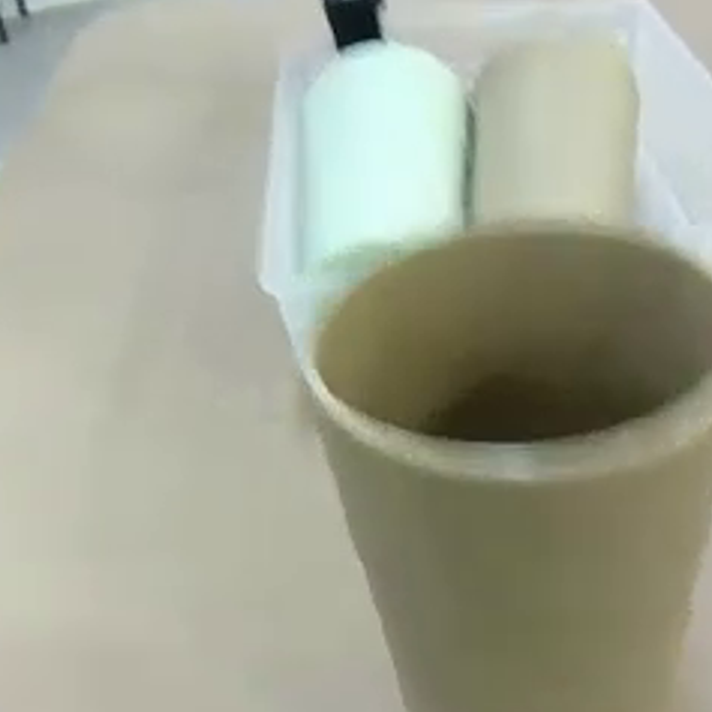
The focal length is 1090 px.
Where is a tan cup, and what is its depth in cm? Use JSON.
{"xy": [524, 389], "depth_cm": 25.1}
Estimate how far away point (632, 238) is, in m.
0.221
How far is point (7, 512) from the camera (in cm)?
42.7
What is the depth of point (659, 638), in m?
0.226
